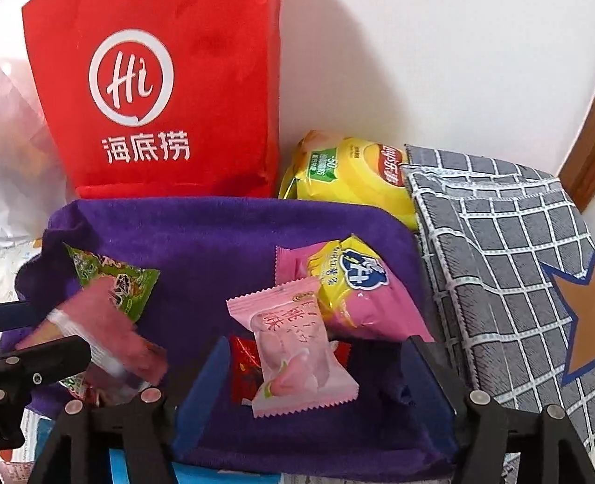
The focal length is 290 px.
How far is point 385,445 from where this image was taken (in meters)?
0.13

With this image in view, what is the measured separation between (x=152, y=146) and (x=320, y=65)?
19.1 cm

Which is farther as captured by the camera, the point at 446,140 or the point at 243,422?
the point at 446,140

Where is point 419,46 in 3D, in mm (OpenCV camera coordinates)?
(129, -219, 242)

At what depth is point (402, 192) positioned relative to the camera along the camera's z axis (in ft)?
0.88

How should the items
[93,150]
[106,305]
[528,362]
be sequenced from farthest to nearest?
[93,150]
[528,362]
[106,305]

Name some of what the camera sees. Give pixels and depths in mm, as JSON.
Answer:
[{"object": "red bag", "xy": [160, 86], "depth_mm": 174}, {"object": "red wrapper", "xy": [244, 366], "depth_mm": 152}, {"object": "yellow-and-pink packet", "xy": [352, 283], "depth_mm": 165}, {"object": "pale pink peach candy", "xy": [295, 347], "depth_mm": 126}, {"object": "checked pouch", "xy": [510, 264], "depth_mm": 220}]

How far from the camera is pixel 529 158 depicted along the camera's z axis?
0.32 m

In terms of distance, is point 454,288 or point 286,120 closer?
point 454,288

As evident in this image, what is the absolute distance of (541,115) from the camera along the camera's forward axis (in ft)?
0.88

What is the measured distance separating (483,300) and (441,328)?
51 millimetres

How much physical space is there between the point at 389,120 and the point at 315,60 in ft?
0.37

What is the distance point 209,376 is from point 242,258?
161mm

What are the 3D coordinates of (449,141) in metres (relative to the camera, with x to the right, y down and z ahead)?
(0.195, -0.136, 0.323)

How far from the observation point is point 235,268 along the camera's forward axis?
0.778 ft

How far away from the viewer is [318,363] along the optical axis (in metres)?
0.13

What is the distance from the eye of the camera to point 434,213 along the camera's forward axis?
8.15 inches

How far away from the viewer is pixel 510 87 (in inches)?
9.94
